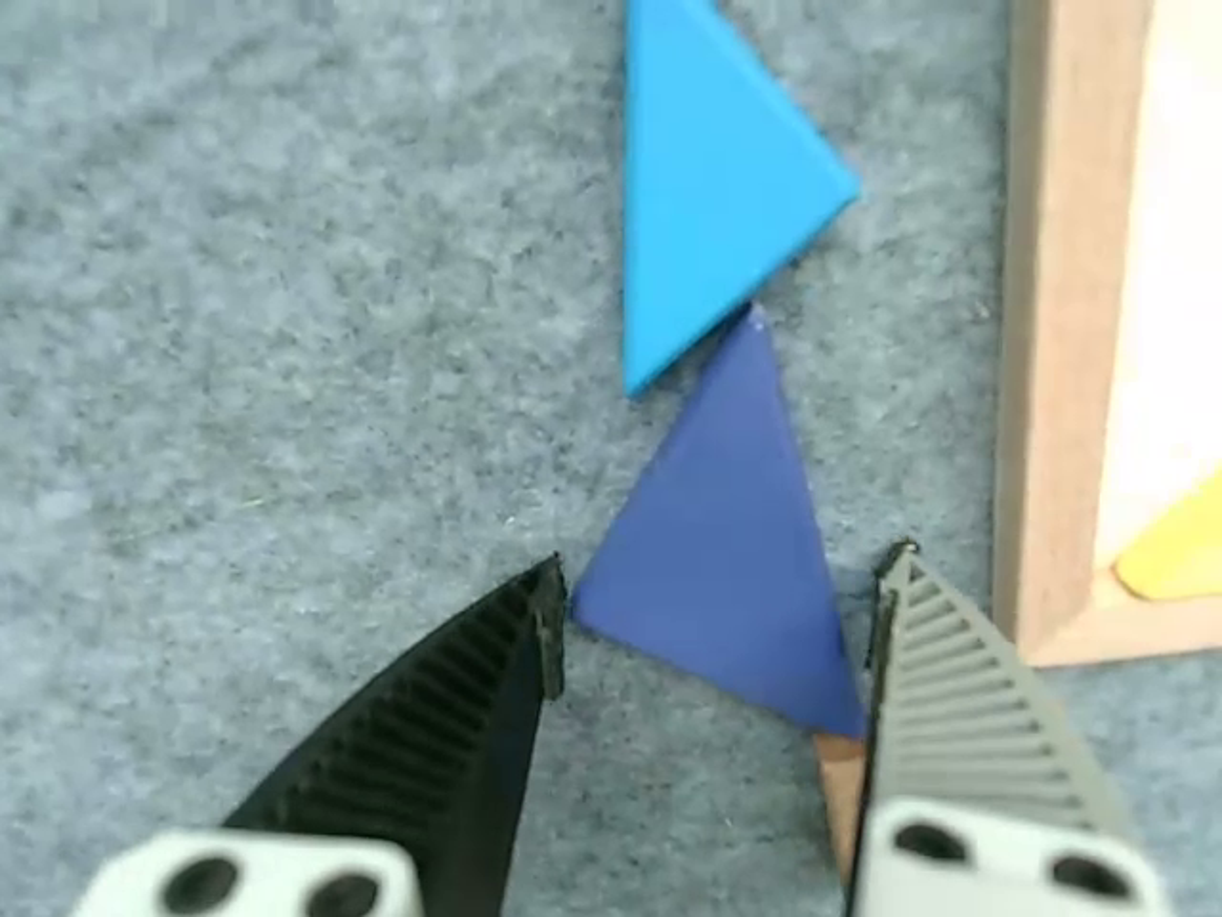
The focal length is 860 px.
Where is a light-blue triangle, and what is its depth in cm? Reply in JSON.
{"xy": [732, 180], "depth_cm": 8.7}
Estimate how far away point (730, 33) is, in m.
0.083
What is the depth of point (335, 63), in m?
0.094
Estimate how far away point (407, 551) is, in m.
0.121
